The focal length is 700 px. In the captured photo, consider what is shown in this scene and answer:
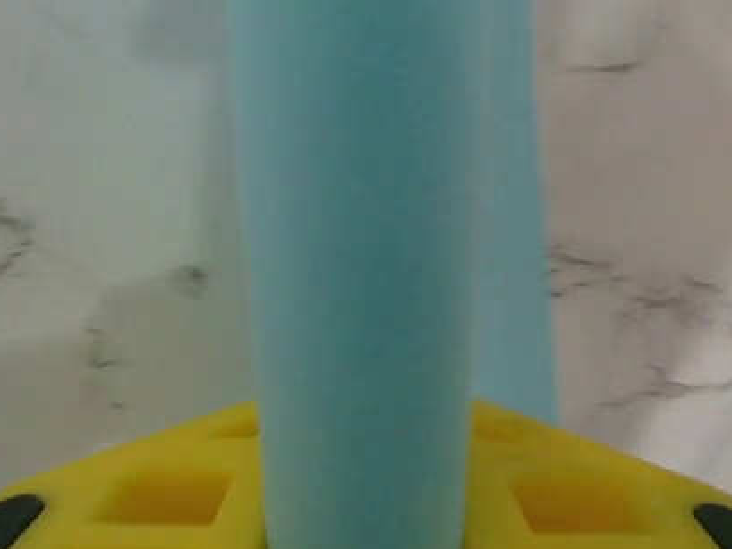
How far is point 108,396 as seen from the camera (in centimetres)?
9.9

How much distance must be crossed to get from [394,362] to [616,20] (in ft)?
0.33

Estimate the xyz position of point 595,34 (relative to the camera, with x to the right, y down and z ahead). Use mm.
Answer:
(41, -43, 122)

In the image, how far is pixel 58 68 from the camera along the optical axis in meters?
0.08

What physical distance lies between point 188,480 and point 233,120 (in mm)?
48

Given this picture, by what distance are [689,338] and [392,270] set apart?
5.35 inches

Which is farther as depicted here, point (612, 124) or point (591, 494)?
point (612, 124)

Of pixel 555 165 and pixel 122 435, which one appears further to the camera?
pixel 555 165

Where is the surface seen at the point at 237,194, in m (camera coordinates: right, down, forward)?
(-0.018, -0.012, 0.099)

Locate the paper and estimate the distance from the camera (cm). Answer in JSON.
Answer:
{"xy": [366, 181], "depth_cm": 4.1}

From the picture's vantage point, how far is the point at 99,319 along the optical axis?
0.10 meters

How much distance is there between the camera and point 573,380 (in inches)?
5.67

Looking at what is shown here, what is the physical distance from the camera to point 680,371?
16.1 centimetres

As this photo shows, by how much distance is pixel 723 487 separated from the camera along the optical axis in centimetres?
18.3

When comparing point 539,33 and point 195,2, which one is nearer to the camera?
point 195,2

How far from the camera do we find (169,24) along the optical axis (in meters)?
0.09

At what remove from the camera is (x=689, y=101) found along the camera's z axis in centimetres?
13.8

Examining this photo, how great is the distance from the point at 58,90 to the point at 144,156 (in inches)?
0.52
